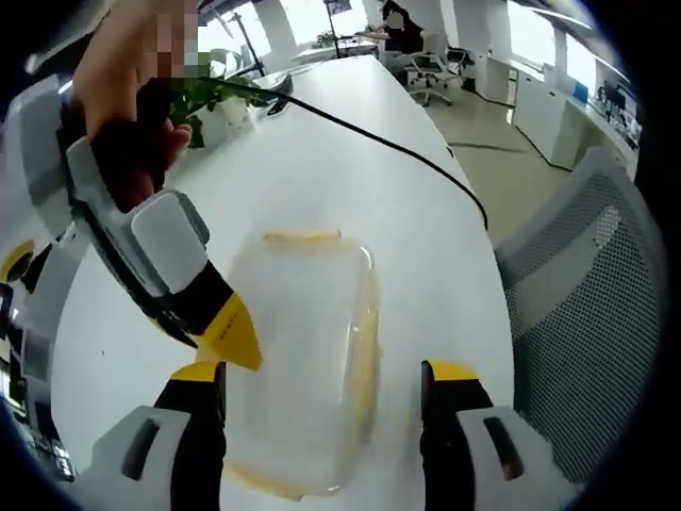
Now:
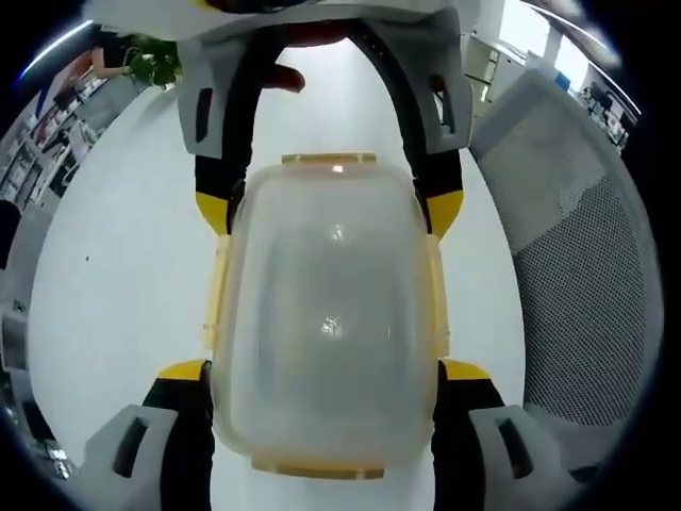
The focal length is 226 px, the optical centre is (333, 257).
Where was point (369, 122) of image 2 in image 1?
[373, 257]
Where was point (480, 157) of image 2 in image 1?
[513, 288]
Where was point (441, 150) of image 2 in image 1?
moved
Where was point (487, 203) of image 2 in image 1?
[503, 377]
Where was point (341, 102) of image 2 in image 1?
[342, 214]
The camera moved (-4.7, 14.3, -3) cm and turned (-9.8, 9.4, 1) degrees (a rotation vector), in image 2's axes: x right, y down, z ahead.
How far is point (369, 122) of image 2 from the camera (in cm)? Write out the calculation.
In image 1: (373, 257)
Lens distortion: too large to triangulate
Estimated depth ≈ 26.6 cm
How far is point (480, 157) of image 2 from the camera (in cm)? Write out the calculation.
In image 1: (513, 288)
Lens distortion: too large to triangulate
Estimated depth ≈ 25.4 cm
